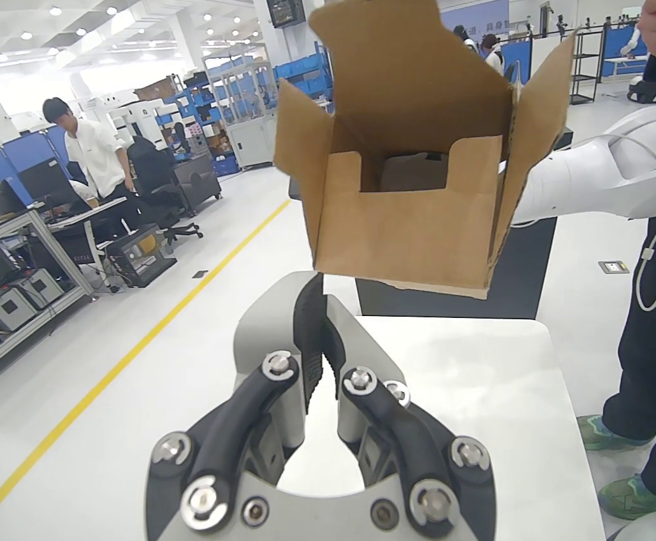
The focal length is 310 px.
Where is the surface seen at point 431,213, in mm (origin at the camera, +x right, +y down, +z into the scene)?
(44, -24, 134)

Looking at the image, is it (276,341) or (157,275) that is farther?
(157,275)

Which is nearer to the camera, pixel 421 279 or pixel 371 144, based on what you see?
pixel 421 279

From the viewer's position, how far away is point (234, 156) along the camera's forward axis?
580.0 centimetres

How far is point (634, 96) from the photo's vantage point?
4.572 meters

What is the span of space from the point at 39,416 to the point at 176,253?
195.3cm

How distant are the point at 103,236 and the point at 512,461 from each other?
341.7cm

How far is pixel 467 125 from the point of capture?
14.0 centimetres

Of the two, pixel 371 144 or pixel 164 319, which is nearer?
pixel 371 144

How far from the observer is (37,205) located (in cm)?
237.8

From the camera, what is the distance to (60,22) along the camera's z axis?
16.503ft

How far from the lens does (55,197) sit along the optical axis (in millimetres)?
2429

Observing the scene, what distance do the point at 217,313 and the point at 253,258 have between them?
74.4 centimetres

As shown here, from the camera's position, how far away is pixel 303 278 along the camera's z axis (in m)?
0.118

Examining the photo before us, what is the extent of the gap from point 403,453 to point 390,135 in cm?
14.8

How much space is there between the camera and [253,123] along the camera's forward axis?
5466 mm

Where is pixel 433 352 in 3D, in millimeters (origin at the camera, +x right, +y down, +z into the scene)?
(209, 161, 591)
